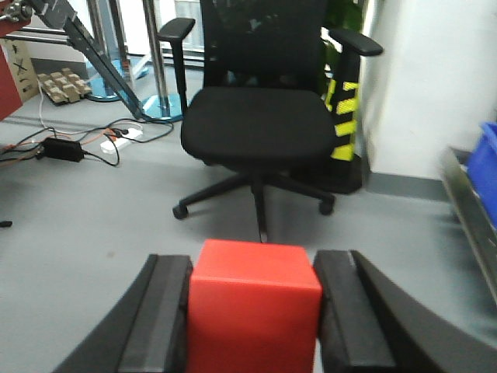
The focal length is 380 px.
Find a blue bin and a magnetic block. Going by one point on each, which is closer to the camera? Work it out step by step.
Blue bin: at (482, 162), depth ≈ 115.9 cm
Magnetic block: at (254, 299), depth ≈ 9.3 cm
Depths: 9.3 < 115.9
Answer: magnetic block
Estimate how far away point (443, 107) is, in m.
1.398
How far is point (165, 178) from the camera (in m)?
1.719
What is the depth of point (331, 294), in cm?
9.1
